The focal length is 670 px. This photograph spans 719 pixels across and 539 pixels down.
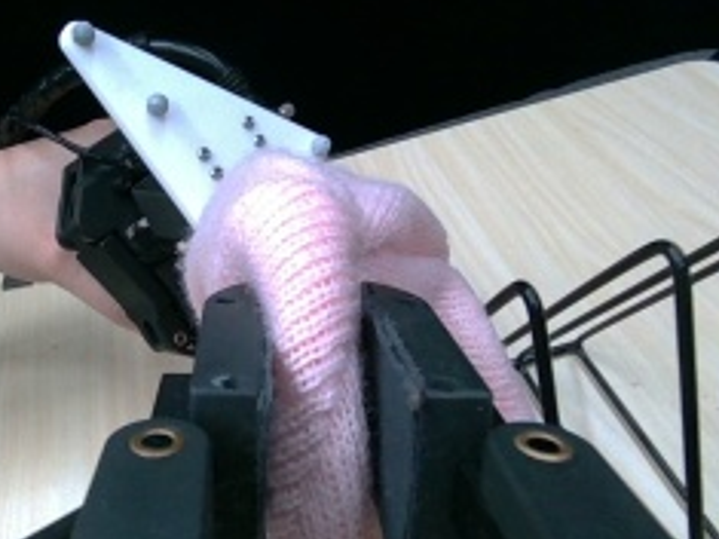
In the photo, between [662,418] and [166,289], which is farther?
[662,418]

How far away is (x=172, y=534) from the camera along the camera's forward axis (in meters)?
0.053

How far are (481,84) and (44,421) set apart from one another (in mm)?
1091

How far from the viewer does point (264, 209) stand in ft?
0.369

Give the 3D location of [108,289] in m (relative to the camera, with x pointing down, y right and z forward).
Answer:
(0.008, -0.097, 0.247)

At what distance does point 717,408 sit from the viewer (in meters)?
0.332

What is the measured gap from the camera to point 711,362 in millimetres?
350

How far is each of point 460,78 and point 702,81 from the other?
30.04 inches

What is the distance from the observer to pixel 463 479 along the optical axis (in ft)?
0.251

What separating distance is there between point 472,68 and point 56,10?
71.0 centimetres

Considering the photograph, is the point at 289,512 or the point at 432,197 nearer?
the point at 289,512

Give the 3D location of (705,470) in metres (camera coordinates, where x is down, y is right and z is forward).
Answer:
(0.086, 0.146, 0.311)

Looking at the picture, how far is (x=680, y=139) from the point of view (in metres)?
0.469

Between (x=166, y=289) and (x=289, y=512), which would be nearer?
(x=289, y=512)

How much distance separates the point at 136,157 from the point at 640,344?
10.38 inches

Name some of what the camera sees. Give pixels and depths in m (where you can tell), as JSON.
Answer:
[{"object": "cloth", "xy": [292, 228], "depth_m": 0.107}, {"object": "rack", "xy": [671, 335]}]

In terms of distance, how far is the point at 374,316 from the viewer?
9.6 centimetres

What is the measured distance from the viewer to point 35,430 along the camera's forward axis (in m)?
0.335
